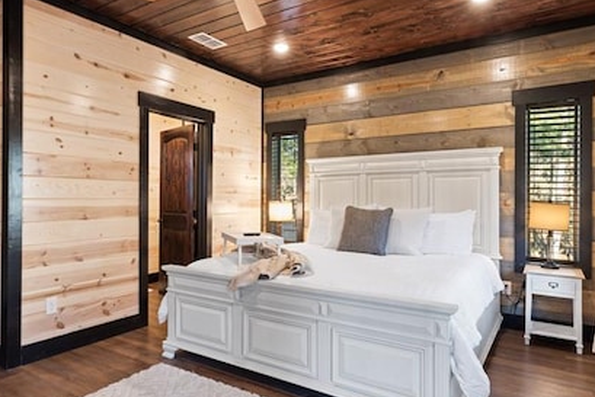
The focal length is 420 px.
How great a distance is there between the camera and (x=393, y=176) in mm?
4543

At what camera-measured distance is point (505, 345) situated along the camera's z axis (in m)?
3.56

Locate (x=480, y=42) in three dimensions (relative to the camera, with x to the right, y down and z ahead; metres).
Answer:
(1.80, -1.53, 4.21)

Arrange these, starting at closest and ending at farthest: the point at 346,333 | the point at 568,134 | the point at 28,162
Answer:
the point at 346,333
the point at 28,162
the point at 568,134

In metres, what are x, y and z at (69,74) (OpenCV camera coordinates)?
(-1.86, -1.00, 3.33)

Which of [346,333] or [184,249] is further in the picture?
[184,249]

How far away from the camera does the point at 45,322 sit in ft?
10.3

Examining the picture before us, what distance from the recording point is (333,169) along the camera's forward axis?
4927 mm

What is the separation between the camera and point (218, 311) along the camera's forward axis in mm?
2975

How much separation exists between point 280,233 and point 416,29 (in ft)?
9.24

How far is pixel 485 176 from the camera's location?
409 centimetres

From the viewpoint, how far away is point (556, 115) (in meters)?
3.92

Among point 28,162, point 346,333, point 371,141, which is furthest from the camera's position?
point 371,141

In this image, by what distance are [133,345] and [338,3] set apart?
3.30 metres

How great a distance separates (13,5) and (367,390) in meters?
3.53

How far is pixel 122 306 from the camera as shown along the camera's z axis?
3.76 metres

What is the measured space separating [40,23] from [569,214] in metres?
4.63

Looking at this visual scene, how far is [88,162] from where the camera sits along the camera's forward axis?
136 inches

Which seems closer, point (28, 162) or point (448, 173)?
point (28, 162)

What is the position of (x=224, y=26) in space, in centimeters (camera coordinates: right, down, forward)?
(-67, -157, 383)

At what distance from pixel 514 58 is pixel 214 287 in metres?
3.49

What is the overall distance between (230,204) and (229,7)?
2328 millimetres
